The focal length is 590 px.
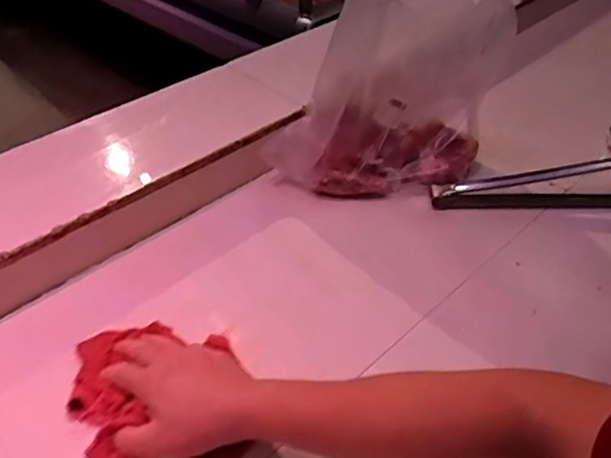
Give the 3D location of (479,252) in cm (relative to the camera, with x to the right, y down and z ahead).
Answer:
(19.2, 2.6, 64.1)

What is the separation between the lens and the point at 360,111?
2.123 ft

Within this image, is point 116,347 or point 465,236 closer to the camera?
point 116,347

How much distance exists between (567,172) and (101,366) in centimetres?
50.5

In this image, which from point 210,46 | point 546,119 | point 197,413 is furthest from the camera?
point 210,46

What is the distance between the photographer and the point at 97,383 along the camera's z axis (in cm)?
48.8

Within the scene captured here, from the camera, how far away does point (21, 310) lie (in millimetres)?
583

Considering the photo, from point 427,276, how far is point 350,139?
177 mm

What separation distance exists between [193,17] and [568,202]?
1.20m

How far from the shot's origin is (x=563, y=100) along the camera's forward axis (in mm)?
1165

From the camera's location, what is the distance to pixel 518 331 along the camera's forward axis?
53.7 centimetres

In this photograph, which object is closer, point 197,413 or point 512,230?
point 197,413

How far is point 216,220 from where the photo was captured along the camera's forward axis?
0.66 m

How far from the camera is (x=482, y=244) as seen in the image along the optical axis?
0.64 meters

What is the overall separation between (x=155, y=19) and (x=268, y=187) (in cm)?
117.8

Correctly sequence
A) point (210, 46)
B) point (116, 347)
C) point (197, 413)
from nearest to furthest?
point (197, 413) → point (116, 347) → point (210, 46)

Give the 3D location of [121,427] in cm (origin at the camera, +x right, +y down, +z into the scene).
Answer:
(-13.6, 14.8, 44.8)

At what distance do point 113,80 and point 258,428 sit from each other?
2.17 meters

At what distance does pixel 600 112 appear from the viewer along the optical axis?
113.1 centimetres

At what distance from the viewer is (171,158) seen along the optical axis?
27.12 inches

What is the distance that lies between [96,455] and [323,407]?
0.621ft

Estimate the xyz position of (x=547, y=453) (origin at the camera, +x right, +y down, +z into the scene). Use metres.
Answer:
(0.126, 0.117, 0.301)

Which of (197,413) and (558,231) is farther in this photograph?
(558,231)
